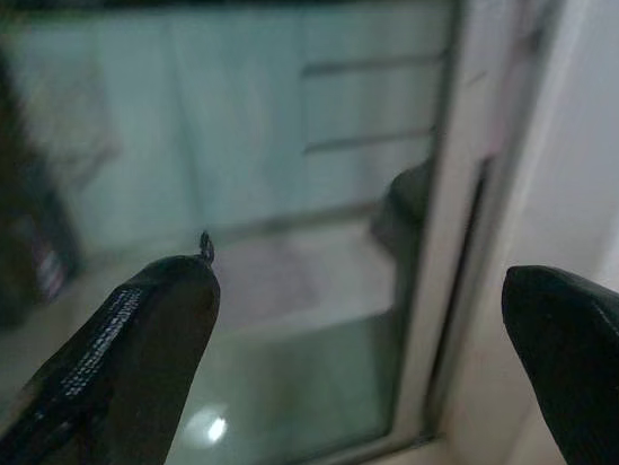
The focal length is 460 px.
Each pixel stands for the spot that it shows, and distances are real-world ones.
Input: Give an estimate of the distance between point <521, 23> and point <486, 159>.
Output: About 17.3 centimetres.
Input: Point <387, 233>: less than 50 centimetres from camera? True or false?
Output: False.
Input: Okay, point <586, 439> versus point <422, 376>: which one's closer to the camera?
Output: Point <586, 439>.
